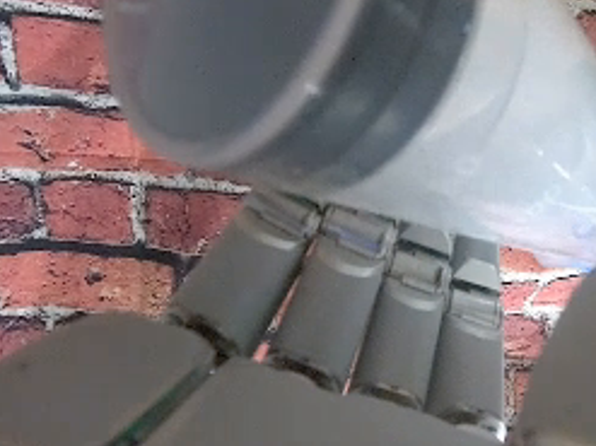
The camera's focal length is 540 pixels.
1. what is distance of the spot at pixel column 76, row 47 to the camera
57.8 cm
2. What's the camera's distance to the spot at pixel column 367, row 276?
11.6 cm
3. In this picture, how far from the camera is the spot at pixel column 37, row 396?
6.9 cm
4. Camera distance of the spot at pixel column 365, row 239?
12.0 cm
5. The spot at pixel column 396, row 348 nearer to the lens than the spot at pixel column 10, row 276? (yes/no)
Yes
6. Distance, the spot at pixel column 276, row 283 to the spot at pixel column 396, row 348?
2.7 cm
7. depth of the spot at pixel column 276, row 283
10.9 cm
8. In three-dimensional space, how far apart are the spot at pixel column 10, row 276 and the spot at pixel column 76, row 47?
22.6 cm
